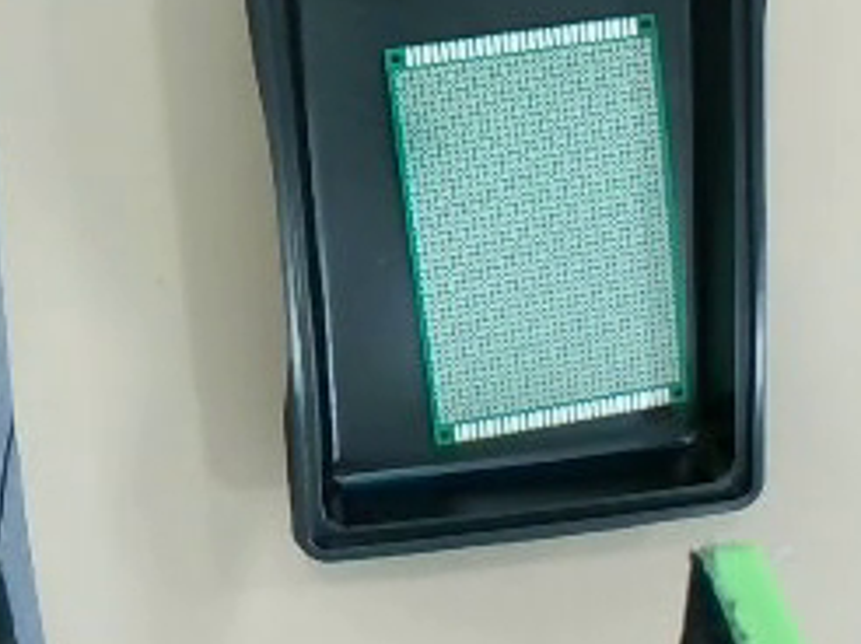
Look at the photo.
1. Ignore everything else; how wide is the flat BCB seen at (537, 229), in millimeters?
The flat BCB seen at (537, 229): about 78 millimeters.
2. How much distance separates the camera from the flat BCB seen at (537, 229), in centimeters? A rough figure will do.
Close to 36 centimeters.
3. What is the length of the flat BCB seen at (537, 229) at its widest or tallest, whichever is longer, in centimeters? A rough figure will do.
Roughly 12 centimeters at its longest.
